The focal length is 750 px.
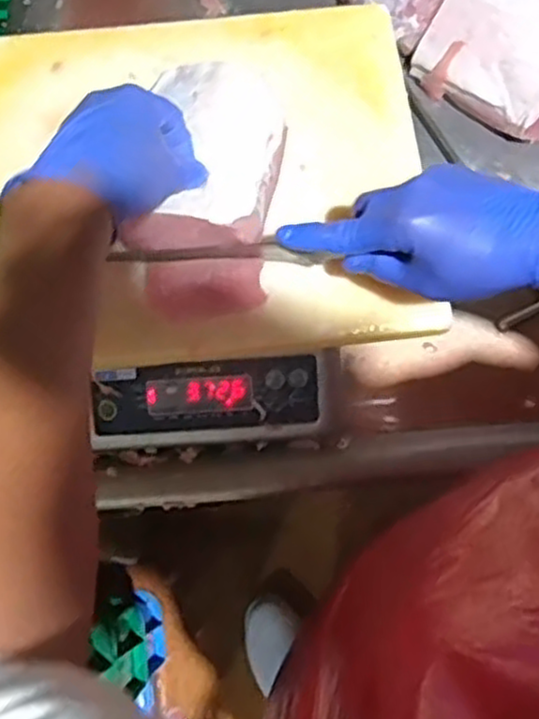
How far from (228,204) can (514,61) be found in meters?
0.36

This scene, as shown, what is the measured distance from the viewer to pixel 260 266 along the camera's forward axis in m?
0.55

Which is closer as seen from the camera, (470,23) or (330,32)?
(330,32)

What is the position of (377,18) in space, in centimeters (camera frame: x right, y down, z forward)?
(9.5, -29.9, 62.0)

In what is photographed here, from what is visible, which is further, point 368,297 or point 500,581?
point 368,297

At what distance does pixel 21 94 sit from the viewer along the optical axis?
60.5 centimetres

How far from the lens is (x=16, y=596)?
0.893ft

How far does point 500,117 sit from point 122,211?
0.46 m

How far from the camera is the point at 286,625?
4.640ft

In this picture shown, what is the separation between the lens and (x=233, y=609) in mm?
1454

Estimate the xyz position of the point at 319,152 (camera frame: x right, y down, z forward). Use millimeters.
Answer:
(40, -168, 591)

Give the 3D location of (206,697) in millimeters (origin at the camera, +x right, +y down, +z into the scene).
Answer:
(-106, 559, 1403)

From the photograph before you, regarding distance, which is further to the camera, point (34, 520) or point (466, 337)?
point (466, 337)

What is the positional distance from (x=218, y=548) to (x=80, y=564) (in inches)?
46.48

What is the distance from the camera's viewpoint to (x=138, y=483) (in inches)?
25.82

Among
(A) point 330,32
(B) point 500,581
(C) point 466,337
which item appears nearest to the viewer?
(B) point 500,581

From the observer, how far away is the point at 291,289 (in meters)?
0.56

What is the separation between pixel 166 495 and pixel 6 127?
1.087 ft

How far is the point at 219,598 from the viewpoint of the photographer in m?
1.46

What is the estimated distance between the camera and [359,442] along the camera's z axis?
0.66 metres

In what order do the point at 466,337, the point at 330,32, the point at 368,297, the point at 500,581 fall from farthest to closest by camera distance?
the point at 466,337 → the point at 330,32 → the point at 368,297 → the point at 500,581

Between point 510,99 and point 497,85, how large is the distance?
0.02m

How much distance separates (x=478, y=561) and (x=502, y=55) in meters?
0.55
